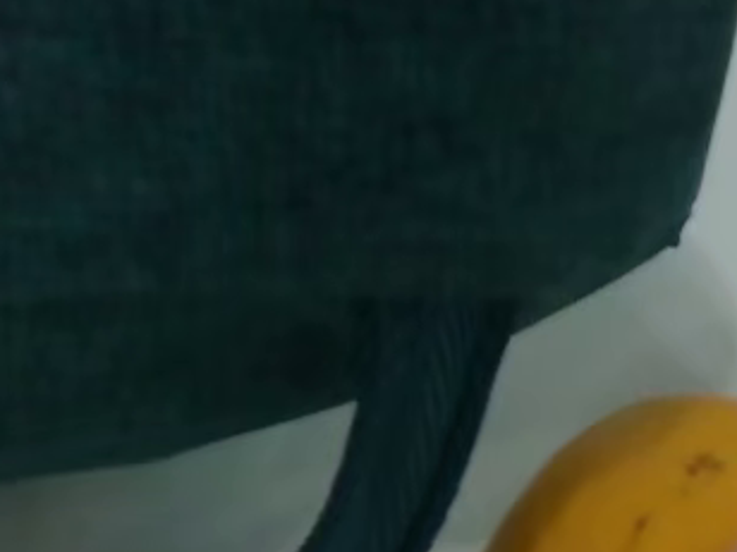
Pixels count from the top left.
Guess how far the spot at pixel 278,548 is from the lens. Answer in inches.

It's about 11.1 inches away.

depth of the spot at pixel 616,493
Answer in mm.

That's 256 millimeters.

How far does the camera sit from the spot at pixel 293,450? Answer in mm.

The depth is 293 millimeters.

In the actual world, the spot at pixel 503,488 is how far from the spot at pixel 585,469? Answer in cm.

Just about 3.1 centimeters.

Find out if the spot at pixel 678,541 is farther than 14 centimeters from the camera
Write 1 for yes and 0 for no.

1

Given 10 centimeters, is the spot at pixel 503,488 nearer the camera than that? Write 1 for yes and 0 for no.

0

